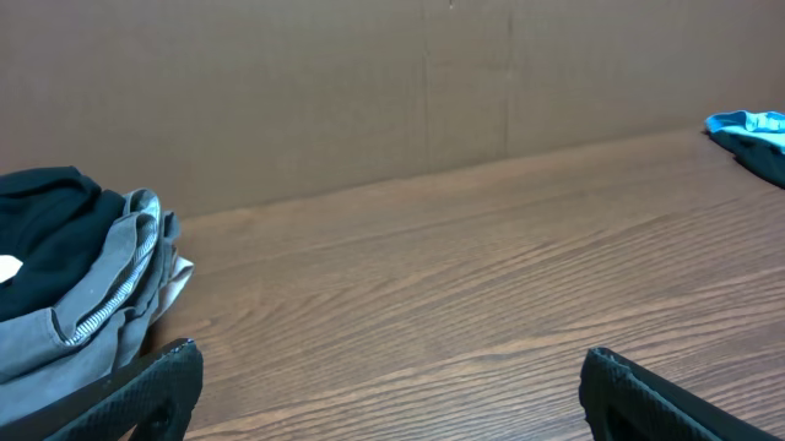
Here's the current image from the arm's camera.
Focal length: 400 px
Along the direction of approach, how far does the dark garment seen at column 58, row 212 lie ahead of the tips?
Roughly 236 millimetres.
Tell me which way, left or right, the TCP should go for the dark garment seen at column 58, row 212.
I'd say left.
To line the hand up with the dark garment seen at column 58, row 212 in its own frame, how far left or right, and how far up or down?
It's 288 millimetres left and 70 millimetres down in the gripper's frame.
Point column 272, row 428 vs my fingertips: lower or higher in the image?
In the image, point column 272, row 428 appears lower than the fingertips.
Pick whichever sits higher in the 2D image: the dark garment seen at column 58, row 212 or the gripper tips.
The dark garment seen at column 58, row 212 is higher in the 2D image.
